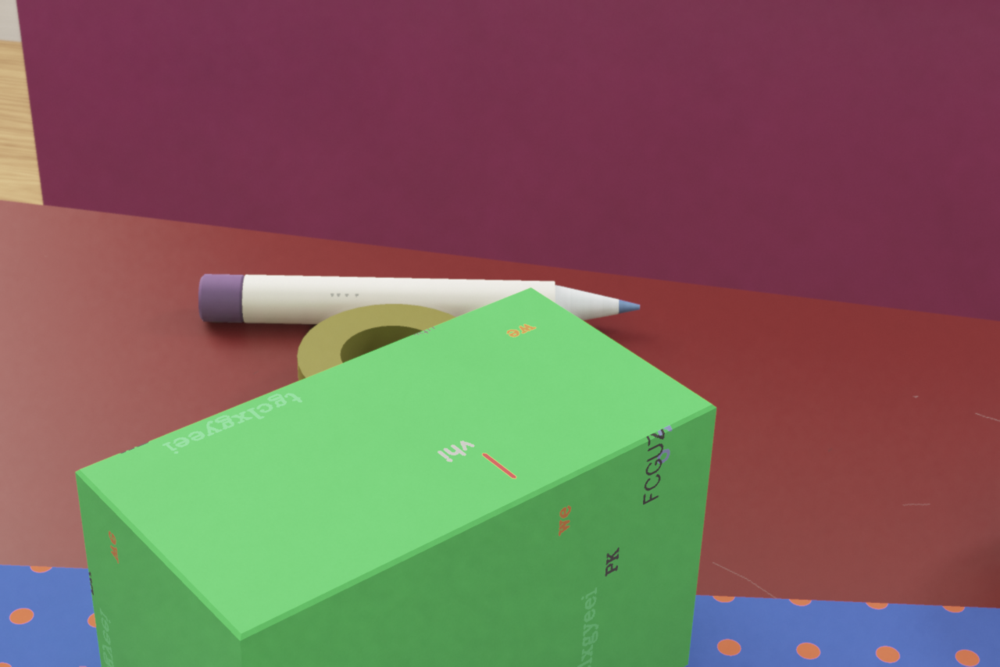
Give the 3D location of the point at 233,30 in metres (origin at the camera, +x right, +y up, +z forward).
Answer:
(-0.130, 0.149, 0.857)

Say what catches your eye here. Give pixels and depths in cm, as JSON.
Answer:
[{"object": "box", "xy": [416, 511], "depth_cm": 36.9}]

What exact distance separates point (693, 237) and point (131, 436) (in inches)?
15.88

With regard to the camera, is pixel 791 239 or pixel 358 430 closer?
pixel 358 430

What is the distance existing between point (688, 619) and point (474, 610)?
80 millimetres

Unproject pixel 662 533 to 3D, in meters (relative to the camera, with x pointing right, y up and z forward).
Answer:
(0.039, -0.047, 0.414)

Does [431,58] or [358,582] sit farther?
[431,58]

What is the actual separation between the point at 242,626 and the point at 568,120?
54.1cm

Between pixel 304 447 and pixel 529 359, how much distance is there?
0.062 m

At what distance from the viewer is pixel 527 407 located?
0.402m

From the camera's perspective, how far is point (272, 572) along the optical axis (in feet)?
1.152

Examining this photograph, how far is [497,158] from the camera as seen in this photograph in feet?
2.841

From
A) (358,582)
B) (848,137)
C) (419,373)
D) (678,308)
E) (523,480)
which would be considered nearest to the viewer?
(358,582)

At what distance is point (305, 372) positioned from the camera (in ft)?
1.736

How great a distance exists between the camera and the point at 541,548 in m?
0.385

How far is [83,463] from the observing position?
1.705ft

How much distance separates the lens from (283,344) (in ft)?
1.892

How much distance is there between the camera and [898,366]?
0.574 metres
